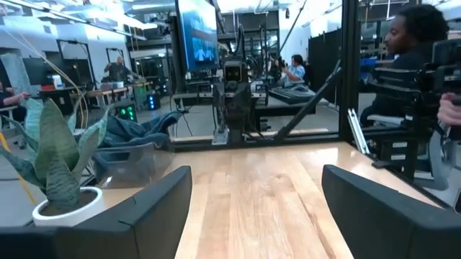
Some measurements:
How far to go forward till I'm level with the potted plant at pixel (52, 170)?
18.6 cm
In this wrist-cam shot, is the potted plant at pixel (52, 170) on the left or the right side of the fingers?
left
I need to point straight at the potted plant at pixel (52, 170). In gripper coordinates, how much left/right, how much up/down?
left 26.2 cm and down 10.4 cm
